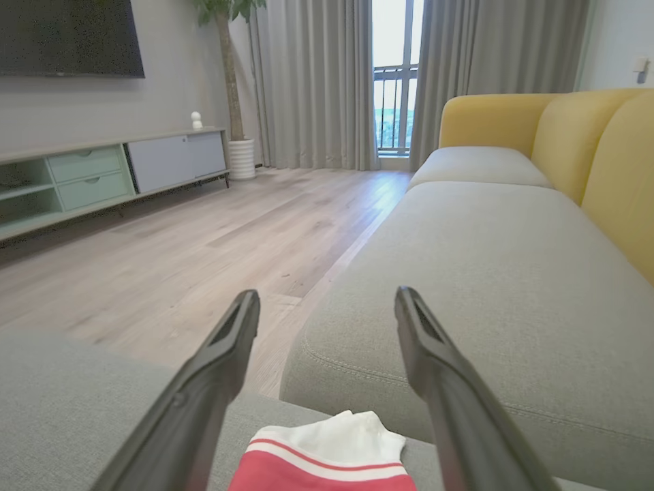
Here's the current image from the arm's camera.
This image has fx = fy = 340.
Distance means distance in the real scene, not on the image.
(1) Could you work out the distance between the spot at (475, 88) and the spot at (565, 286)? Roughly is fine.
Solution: approximately 297 cm
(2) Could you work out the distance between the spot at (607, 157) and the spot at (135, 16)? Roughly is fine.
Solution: approximately 293 cm
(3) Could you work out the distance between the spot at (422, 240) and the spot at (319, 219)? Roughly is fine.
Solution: approximately 140 cm
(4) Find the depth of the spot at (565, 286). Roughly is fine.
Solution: approximately 53 cm
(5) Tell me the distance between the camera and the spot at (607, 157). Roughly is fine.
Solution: approximately 100 cm
